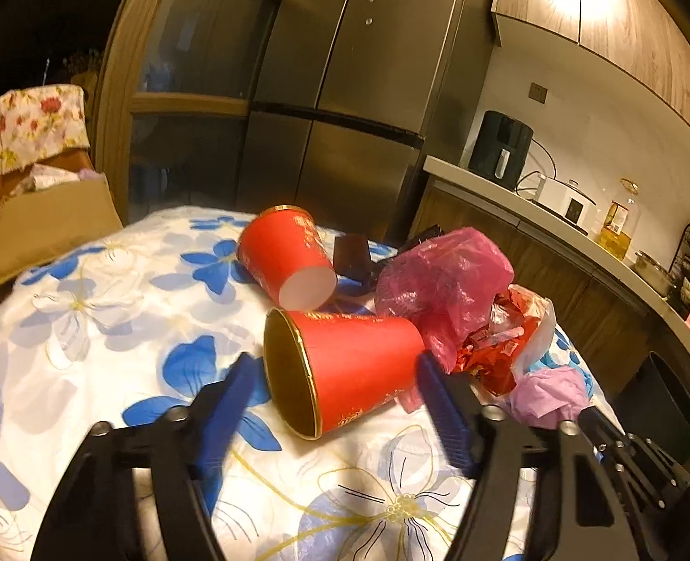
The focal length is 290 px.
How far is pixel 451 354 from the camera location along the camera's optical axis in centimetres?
18.3

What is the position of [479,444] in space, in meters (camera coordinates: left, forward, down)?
(-0.037, 0.062, 0.044)

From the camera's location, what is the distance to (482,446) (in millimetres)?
61

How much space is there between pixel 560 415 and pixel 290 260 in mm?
248

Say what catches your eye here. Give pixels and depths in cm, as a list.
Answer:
- crumpled pink bag [443,280]: 18.0 cm
- flowered tablecloth [105,308]: 15.6 cm

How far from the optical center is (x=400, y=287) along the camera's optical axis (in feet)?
0.664

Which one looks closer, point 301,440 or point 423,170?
point 301,440

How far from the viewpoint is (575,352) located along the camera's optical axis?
1.196 ft

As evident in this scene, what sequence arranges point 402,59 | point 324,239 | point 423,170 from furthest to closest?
point 423,170, point 402,59, point 324,239

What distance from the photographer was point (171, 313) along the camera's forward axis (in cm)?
18.1

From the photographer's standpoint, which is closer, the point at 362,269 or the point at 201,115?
the point at 362,269

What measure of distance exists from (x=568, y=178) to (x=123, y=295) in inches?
60.41

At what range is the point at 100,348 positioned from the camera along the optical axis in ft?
0.418

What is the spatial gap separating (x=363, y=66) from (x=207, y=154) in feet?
2.326

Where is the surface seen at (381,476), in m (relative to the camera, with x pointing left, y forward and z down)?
(-0.022, 0.132, 0.109)

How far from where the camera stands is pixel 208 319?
0.628 ft

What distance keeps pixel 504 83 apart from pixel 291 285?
4.839 ft

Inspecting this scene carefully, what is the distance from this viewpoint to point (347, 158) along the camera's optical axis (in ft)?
2.696
